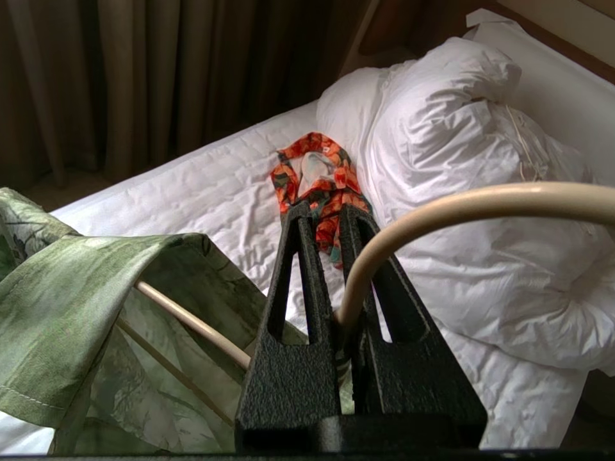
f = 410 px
> Which is at less depth: the point at (557,384) or the point at (377,52)?
the point at (557,384)
> Compare the point at (22,431) with the puffy white duvet near (475,153): which one is closer to the camera?
the point at (22,431)
> How far does the camera sit from the point at (36,54)? No need to be exact.
about 58 inches
